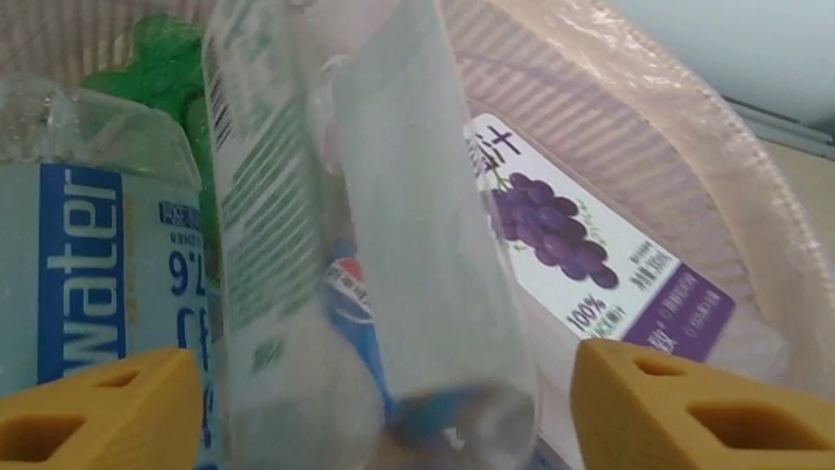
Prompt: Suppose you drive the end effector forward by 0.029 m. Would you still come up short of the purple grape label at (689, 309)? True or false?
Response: true

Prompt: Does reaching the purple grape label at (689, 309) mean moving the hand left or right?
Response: right

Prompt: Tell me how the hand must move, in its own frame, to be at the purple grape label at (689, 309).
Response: right: 0.084 m, down: 0.038 m and forward: 0.059 m

